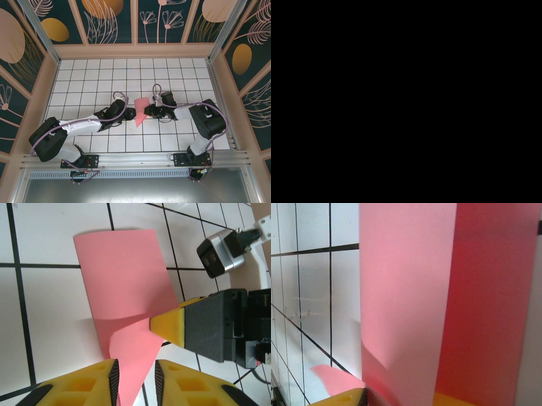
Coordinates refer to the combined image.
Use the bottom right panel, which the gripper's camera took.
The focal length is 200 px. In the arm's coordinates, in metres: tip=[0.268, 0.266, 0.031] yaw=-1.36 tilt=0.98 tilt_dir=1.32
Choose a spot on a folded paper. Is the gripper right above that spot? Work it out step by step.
Folded paper: pixel (408, 299)
Where the gripper would land: (419, 386)
Gap right in the image ≈ 0.015 m (measured parallel to the ground, though from here the point appears left of the landing spot)
Gap up in the image ≈ 0.044 m
Image right, in the arm's axes = (cos(yaw), sin(yaw)) = (cos(-1.36), sin(-1.36)) = (0.209, -0.978)
Image up, in the arm's axes = (-sin(yaw), cos(yaw)) = (0.978, 0.209)
Move = gap right × image right + gap up × image up = 0.015 × (0.209, -0.978) + 0.044 × (0.978, 0.209) = (0.046, -0.005) m
Target = tip + move = (0.268, 0.266) + (0.046, -0.005) = (0.314, 0.261) m
Distance to move = √(0.046² + (-0.005)²) = 0.046 m
Lined up (within 0.02 m)? 0.046 ≥ 0.02, so no
